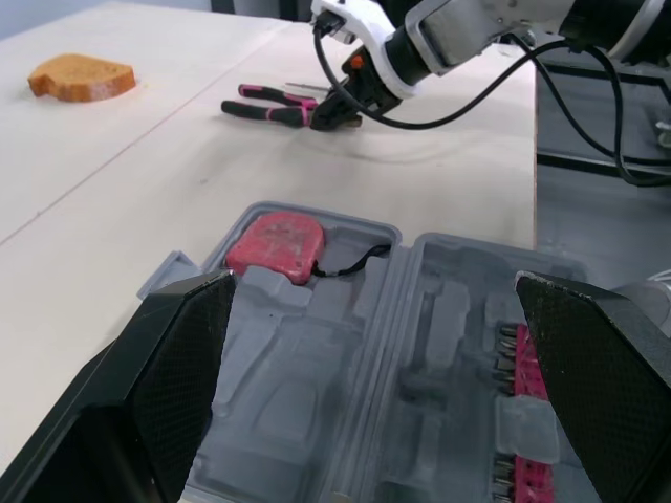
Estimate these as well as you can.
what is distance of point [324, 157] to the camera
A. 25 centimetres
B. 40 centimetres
B.
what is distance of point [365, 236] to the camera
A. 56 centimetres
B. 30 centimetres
B.
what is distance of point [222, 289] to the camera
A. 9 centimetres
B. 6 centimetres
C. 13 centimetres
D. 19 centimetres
A.
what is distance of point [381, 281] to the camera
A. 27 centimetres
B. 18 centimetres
A.
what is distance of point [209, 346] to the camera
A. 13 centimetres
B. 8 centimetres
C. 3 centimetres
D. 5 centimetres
B.
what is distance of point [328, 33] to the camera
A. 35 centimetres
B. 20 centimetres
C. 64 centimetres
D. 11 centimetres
A.
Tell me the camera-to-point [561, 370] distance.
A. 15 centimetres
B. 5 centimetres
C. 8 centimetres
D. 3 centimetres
C.
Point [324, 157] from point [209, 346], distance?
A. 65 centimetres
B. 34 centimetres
B.
